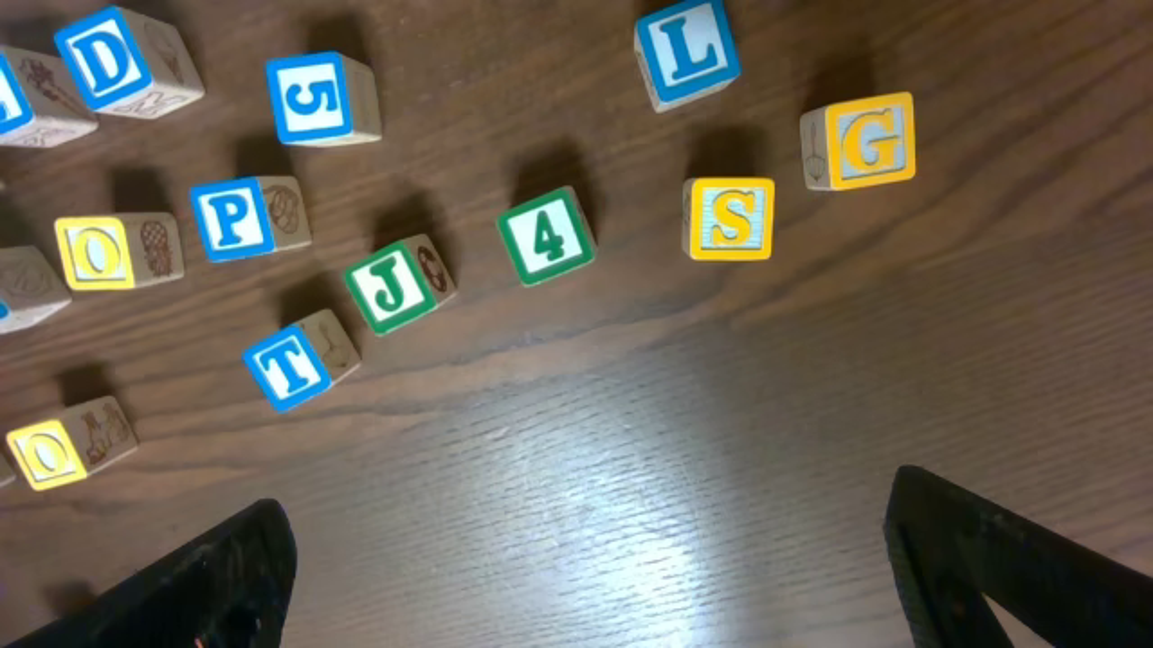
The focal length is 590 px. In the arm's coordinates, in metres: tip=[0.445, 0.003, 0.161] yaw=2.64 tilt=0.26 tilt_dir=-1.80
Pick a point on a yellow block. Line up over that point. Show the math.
Yellow block: pixel (90, 234)
Going straight down, the gripper lands at: (600, 332)
Offset right in the image ≈ -0.206 m
Offset up in the image ≈ 0.043 m
Image right, in the arm's axes = (cos(yaw), sin(yaw)) = (cos(2.64), sin(2.64)) = (-0.877, 0.481)
Image up, in the arm's axes = (-sin(yaw), cos(yaw)) = (-0.481, -0.877)
Move = offset right × image right + offset up × image up = -0.206 × (-0.877, 0.481) + 0.043 × (-0.481, -0.877) = (0.160, -0.137) m
New position = tip + move = (0.445, 0.003) + (0.160, -0.137) = (0.605, -0.134) m
Distance to move = √(0.160² + (-0.137)²) = 0.211 m
Lined up before moving (within 0.02 m)? 0.211 ≥ 0.02, so no
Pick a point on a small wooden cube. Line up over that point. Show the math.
Small wooden cube: pixel (69, 447)
Going straight down, the gripper lands at: (600, 332)
Offset right in the image ≈ -0.236 m
Offset up in the image ≈ -0.052 m
Image right, in the arm's axes = (cos(yaw), sin(yaw)) = (cos(2.64), sin(2.64)) = (-0.877, 0.481)
Image up, in the arm's axes = (-sin(yaw), cos(yaw)) = (-0.481, -0.877)
Move = offset right × image right + offset up × image up = -0.236 × (-0.877, 0.481) + (-0.052) × (-0.481, -0.877) = (0.232, -0.068) m
New position = tip + move = (0.445, 0.003) + (0.232, -0.068) = (0.677, -0.065) m
Distance to move = √(0.232² + (-0.068)²) = 0.242 m
Lined up before moving (within 0.02 m)? 0.242 ≥ 0.02, so no
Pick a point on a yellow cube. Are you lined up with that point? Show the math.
Yellow cube: pixel (858, 134)
Going straight down, the gripper lands at: (600, 332)
Offset right in the image ≈ 0.092 m
Offset up in the image ≈ 0.080 m
Image right, in the arm's axes = (cos(yaw), sin(yaw)) = (cos(2.64), sin(2.64)) = (-0.877, 0.481)
Image up, in the arm's axes = (-sin(yaw), cos(yaw)) = (-0.481, -0.877)
Move = offset right × image right + offset up × image up = 0.092 × (-0.877, 0.481) + 0.080 × (-0.481, -0.877) = (-0.119, -0.026) m
New position = tip + move = (0.445, 0.003) + (-0.119, -0.026) = (0.326, -0.023) m
Distance to move = √((-0.119)² + (-0.026)²) = 0.122 m
Lined up (within 0.02 m)? 0.122 ≥ 0.02, so no
